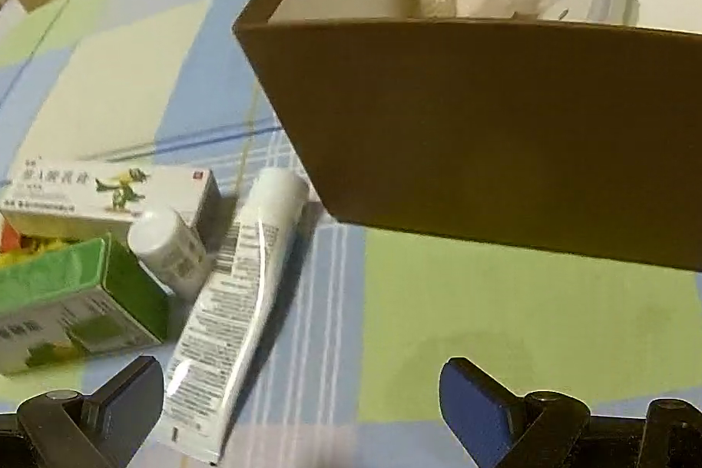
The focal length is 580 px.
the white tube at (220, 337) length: 0.141 m
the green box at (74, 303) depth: 0.244 m
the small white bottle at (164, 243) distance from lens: 0.252 m
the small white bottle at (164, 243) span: 0.044 m
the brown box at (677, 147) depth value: 0.155 m
